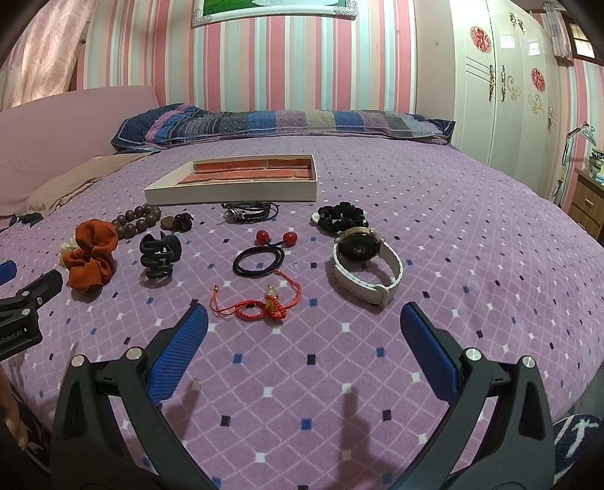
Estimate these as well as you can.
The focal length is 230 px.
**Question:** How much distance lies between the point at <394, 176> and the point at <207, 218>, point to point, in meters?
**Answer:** 0.450 m

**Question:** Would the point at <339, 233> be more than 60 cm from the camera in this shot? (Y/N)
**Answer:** N

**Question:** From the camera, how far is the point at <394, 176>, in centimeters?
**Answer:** 54.1 cm

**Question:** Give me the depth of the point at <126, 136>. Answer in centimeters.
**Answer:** 109.3 cm

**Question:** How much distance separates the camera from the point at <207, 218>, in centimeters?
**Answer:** 33.0 cm

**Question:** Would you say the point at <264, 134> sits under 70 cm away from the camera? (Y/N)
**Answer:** N

